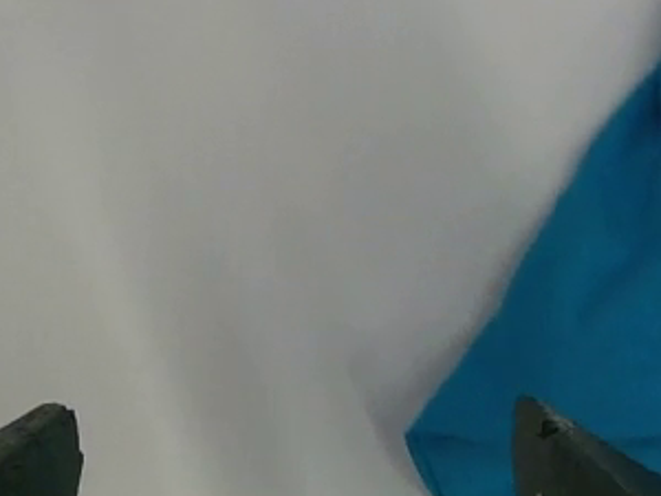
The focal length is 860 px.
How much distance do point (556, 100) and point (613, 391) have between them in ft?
0.323

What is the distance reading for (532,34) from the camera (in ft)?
0.990

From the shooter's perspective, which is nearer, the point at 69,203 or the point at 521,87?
the point at 521,87

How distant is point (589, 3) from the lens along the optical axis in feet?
0.979

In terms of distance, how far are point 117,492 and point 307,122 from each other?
0.515 feet

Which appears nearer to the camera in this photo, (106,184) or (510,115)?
(510,115)

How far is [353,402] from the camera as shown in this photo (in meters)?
0.304

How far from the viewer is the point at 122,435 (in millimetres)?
322

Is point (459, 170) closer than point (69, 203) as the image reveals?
Yes

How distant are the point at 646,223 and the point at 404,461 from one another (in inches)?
4.45

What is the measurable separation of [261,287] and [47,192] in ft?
0.317

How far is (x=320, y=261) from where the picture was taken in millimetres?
311

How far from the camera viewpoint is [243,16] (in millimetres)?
325

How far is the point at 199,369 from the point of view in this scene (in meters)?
0.318

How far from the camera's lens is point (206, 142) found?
32.5cm

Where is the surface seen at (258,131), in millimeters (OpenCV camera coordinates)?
(-27, -43, 320)

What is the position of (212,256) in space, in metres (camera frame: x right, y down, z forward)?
(-0.044, 0.004, 0.320)

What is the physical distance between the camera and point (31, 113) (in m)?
0.342

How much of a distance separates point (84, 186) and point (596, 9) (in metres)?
0.196

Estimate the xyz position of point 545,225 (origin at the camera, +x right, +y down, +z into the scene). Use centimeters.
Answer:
(7.1, -0.7, 29.3)

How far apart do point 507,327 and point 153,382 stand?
5.22 inches
